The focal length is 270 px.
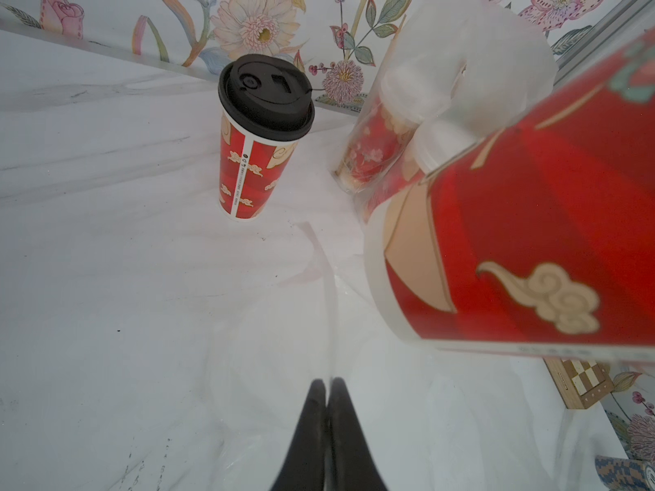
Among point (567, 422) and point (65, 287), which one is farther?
point (567, 422)

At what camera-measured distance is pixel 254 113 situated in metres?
0.226

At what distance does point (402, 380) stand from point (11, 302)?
42.5 centimetres

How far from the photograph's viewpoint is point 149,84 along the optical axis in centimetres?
40.4

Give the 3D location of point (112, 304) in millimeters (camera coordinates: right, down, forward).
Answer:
(-216, 55, 280)

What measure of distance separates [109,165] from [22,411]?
0.796ft

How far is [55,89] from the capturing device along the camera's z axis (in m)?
0.344

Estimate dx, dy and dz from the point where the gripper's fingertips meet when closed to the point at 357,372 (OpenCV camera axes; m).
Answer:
(0.037, 0.104, 0.260)

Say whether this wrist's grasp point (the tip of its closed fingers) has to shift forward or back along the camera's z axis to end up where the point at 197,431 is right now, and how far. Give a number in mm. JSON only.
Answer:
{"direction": "forward", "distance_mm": 171}

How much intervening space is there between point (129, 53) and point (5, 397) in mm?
446

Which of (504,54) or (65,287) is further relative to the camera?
(504,54)

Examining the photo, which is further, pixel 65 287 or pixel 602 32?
pixel 602 32

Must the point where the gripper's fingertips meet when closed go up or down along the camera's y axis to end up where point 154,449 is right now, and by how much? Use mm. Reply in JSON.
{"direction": "down", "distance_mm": 122}

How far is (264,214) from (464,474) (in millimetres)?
416

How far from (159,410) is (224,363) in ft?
0.216

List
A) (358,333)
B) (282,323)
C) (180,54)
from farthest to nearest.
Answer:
(180,54) > (358,333) > (282,323)

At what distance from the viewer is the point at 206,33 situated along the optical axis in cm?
43.9

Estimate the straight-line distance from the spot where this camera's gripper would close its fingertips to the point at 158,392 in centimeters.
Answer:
25.0

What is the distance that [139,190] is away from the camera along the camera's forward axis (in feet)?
1.101

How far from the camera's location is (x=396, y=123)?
0.346 meters

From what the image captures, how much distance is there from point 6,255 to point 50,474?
0.186m

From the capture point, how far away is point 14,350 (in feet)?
0.785

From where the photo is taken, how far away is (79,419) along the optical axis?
0.782 ft

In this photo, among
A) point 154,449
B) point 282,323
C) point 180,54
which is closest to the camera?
point 154,449

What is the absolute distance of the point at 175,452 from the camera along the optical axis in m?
0.255

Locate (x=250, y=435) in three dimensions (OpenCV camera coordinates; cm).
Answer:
(-7.8, 18.0, 28.3)

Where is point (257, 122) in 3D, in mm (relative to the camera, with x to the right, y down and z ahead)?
(-59, -96, 229)
